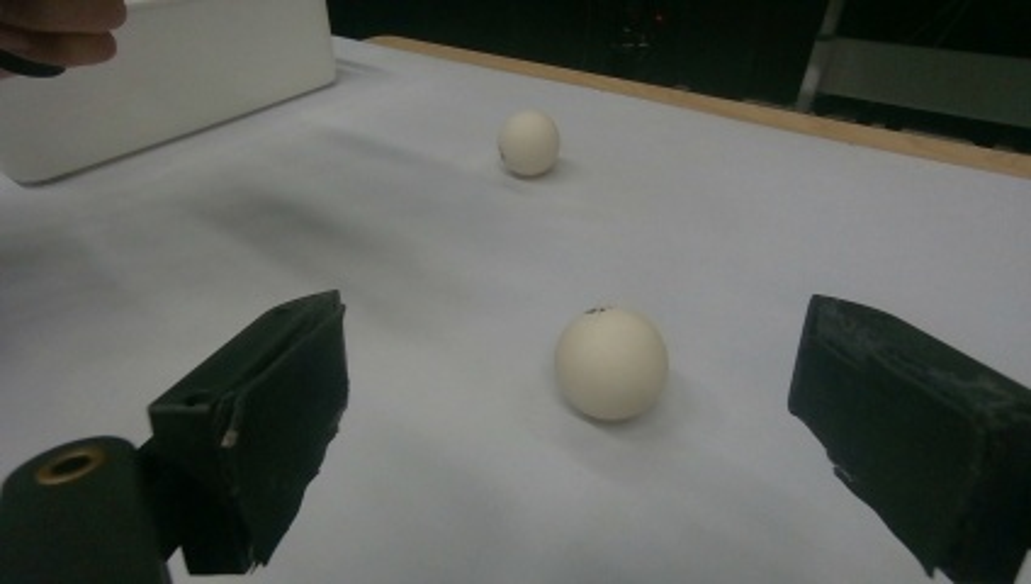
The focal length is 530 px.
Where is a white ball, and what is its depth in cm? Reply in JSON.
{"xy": [611, 351], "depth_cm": 17.1}
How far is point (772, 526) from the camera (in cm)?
16.2
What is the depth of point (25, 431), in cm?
19.9
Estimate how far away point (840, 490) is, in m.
0.17
